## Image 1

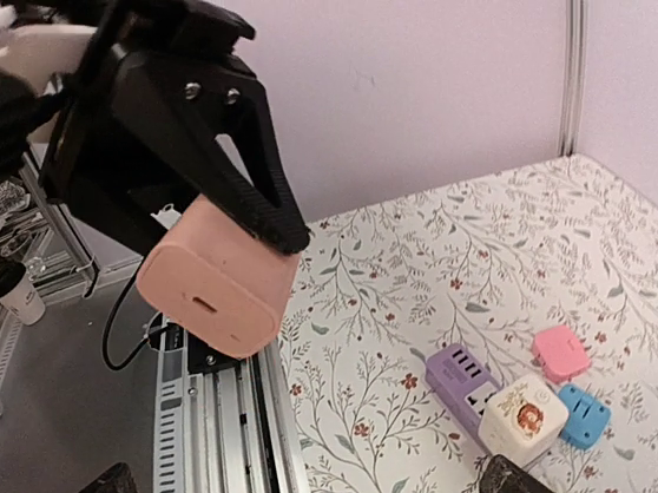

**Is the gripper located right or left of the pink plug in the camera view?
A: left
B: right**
B

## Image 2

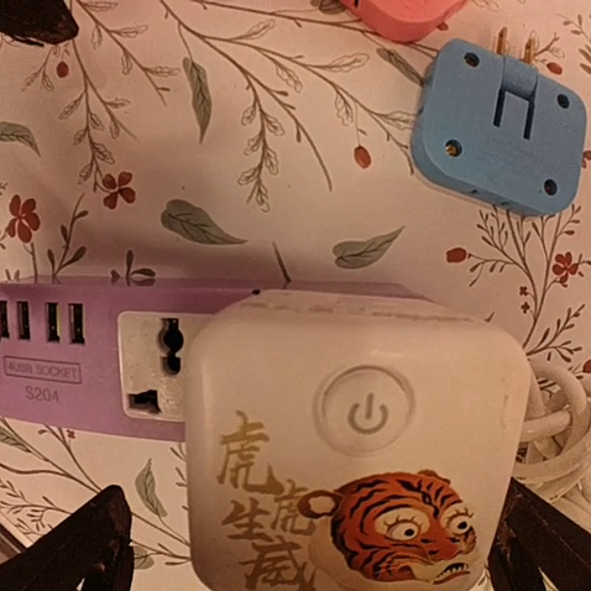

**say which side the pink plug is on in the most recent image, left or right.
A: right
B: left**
A

